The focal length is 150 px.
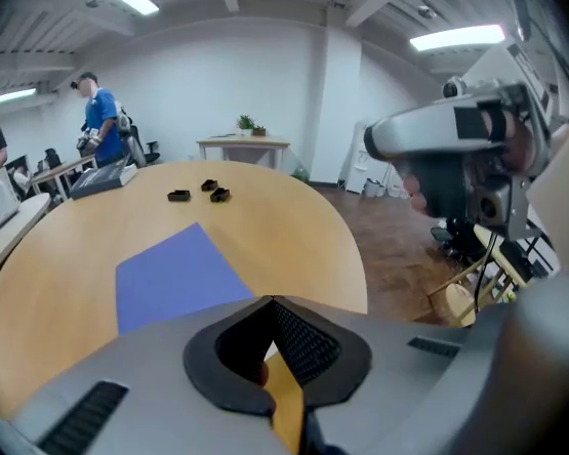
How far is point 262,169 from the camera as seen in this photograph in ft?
2.006

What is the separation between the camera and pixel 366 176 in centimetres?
254.7

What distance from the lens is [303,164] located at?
2638mm

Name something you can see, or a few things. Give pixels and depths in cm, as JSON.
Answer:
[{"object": "book", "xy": [173, 273], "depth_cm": 17.9}]

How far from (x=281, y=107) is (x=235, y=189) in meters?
2.366

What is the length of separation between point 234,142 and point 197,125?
4.166 ft

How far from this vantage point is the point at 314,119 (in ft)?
7.159

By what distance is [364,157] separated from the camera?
2366mm

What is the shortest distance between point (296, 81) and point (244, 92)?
811 millimetres

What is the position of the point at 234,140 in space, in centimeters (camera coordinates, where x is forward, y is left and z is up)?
(141.9, 51.2, 90.3)

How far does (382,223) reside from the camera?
1.916 m

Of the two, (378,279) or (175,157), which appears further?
(175,157)

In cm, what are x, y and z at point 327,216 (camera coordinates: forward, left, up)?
(36.0, -10.2, 2.5)

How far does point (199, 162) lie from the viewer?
646mm

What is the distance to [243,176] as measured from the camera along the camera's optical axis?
0.511m

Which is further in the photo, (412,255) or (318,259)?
(412,255)

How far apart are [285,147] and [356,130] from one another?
1.673 m

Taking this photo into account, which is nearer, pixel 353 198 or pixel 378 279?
pixel 378 279
